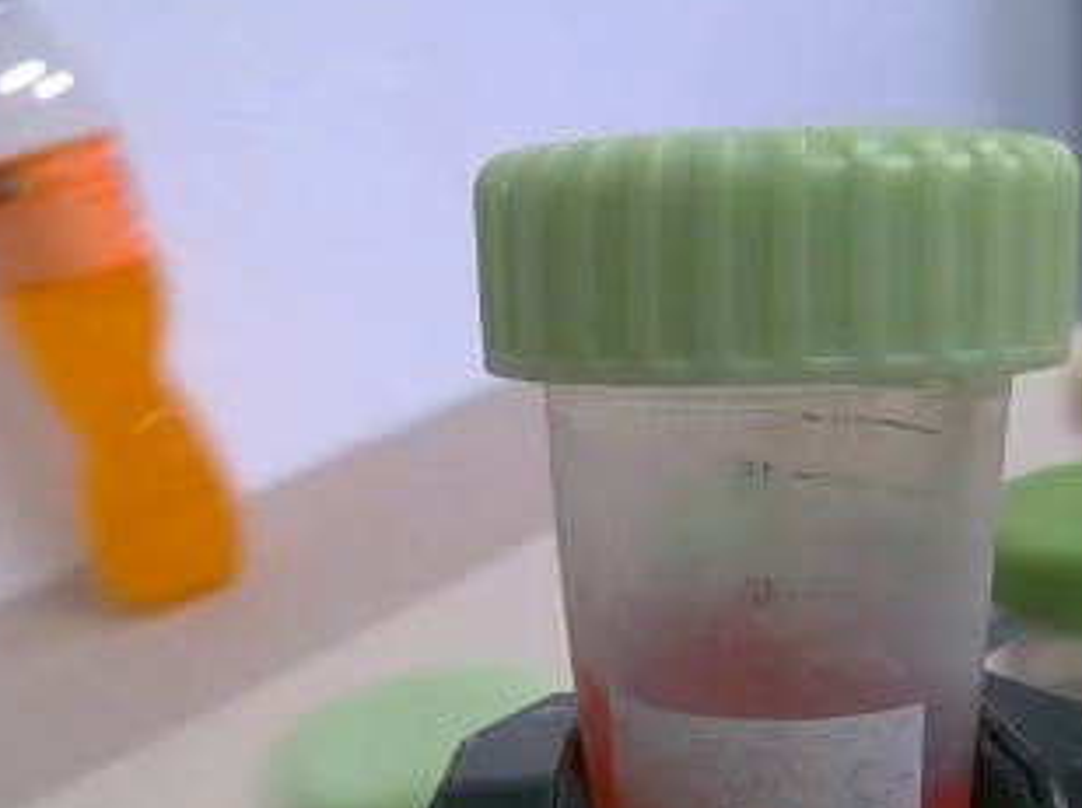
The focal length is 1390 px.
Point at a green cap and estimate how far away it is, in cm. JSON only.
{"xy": [768, 253], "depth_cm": 6.5}
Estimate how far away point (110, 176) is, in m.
0.488
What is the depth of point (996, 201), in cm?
6.6
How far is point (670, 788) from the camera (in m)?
0.079
